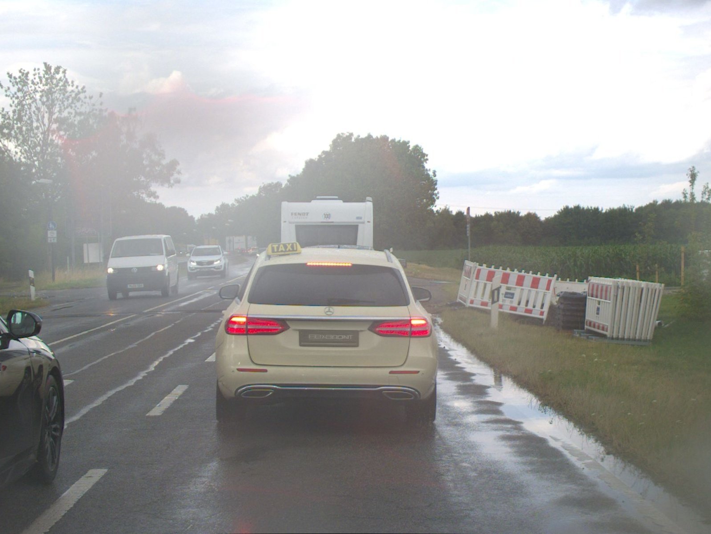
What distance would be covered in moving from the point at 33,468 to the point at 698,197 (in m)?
34.2

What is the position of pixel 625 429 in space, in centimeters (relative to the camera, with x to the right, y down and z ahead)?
(208, 125, 1179)

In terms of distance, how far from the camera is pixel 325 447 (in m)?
11.5

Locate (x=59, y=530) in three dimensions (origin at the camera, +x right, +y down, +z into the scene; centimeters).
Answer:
(-158, 140, 813)

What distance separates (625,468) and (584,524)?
2.58 metres

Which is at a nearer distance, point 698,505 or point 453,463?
point 698,505

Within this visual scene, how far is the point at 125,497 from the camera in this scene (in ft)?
30.1

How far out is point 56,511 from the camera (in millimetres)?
8506

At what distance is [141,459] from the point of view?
35.1ft

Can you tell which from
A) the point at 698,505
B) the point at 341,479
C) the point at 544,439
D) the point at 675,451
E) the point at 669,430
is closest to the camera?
the point at 698,505

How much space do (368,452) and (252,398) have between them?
1.02 metres

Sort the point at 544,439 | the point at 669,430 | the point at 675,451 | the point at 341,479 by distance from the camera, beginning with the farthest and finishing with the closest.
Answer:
the point at 544,439 > the point at 669,430 > the point at 675,451 > the point at 341,479

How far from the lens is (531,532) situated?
8088 millimetres

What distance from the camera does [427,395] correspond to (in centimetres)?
1173

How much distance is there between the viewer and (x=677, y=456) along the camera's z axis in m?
10.3

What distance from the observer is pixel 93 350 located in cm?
2153

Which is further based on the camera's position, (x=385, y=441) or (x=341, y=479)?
(x=385, y=441)

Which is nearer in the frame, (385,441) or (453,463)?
(453,463)

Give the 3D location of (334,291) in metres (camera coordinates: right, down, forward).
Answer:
(-0.16, 0.18, 11.74)

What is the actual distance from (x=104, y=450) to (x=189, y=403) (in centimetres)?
322

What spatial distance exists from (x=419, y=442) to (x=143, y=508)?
10.9ft

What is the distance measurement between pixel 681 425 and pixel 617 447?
51 cm

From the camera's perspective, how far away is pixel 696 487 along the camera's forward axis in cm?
935
